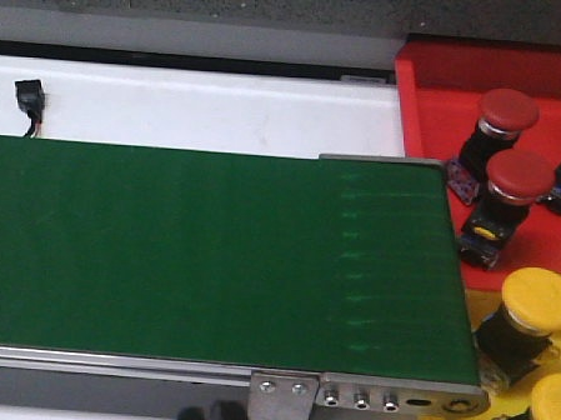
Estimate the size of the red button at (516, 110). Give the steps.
True span ≈ 3.5 cm
Opposite edges: (481, 110), (537, 110)
Apparent span = 537 - 481 = 56 px
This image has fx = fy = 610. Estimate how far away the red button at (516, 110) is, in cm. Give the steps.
Depth = focal length × true span / apparent span = 610 × 3.5 / 56 = 38.1 cm
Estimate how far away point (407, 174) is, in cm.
37.5
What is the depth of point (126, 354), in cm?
30.3
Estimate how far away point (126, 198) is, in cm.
36.2
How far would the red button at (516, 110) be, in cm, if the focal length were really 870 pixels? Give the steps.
Depth = focal length × true span / apparent span = 870 × 3.5 / 56 = 54.4 cm
